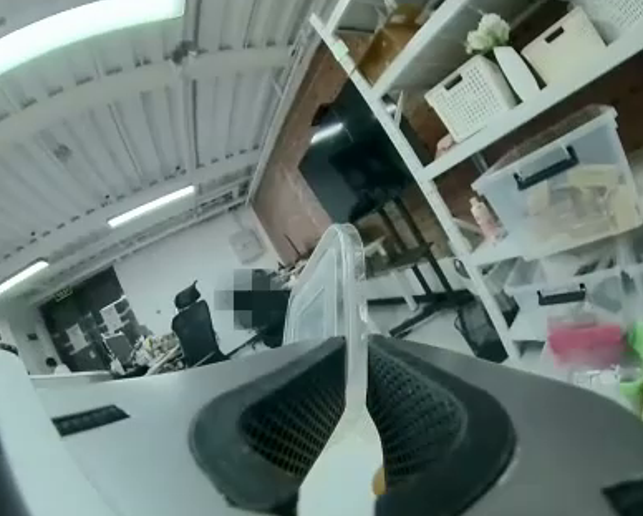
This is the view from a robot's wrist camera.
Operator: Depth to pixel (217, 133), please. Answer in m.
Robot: Approx. 3.04 meters
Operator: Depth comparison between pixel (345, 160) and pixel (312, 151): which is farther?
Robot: Pixel (312, 151)
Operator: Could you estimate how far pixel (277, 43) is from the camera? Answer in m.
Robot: Approx. 2.01 meters
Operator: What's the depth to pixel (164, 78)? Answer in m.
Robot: Approx. 1.58 meters
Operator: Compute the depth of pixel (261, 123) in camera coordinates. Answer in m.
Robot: Approx. 3.34 meters
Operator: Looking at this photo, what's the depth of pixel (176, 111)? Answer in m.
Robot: Approx. 2.27 meters
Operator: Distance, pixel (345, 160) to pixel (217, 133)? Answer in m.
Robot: Approx. 2.32 meters
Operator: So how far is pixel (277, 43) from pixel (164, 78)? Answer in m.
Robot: Approx. 1.19 meters
